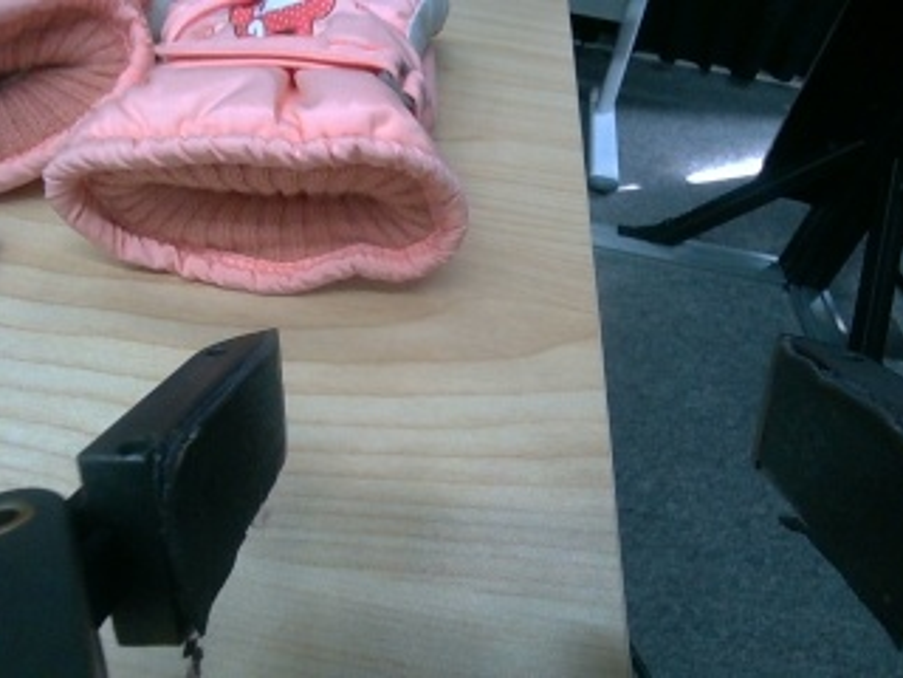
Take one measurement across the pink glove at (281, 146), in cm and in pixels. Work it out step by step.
Physical span ≈ 8.5 cm
Endpoints: (63, 146), (435, 146)
Span in pixels = 435 - 63 = 372 px
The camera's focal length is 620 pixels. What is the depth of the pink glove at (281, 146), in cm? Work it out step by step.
Distance from the camera = focal length × physical span / span in pixels = 620 × 8.5 / 372 = 14.2 cm
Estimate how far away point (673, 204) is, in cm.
140.2
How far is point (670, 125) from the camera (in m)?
1.701
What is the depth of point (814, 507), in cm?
8.2
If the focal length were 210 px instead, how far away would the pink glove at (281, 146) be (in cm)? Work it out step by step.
Distance from the camera = focal length × physical span / span in pixels = 210 × 8.5 / 372 = 4.8 cm
